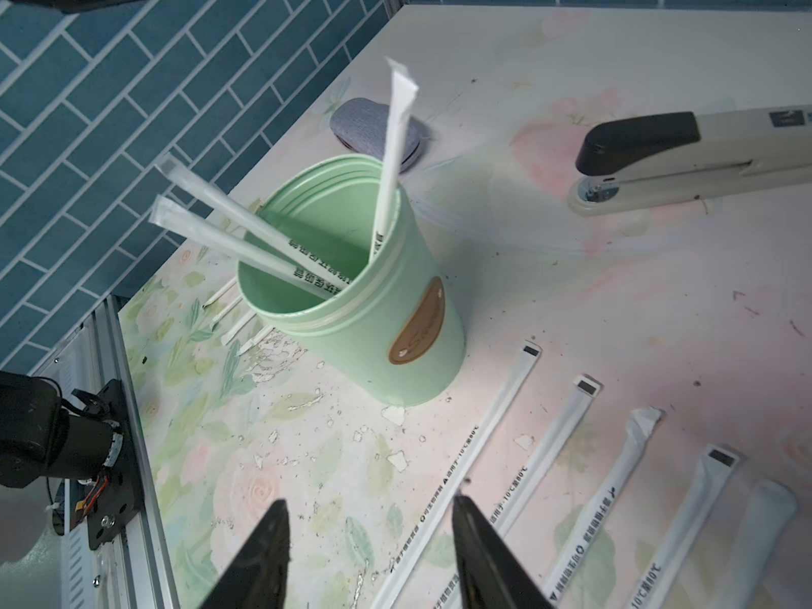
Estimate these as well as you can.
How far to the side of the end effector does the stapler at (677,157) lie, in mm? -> That's 215 mm to the right.
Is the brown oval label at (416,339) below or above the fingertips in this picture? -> In the picture, the brown oval label at (416,339) is above the fingertips.
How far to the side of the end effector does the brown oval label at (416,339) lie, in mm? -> That's 32 mm to the right.
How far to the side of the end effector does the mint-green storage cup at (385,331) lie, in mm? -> That's 12 mm to the right.
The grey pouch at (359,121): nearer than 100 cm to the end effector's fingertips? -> Yes.
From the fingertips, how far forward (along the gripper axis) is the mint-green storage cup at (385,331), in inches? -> 4.2 in forward.
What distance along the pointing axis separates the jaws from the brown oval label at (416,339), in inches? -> About 4.8 in.
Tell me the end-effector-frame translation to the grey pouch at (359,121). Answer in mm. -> It's 8 mm to the left, 100 mm up and 431 mm forward.
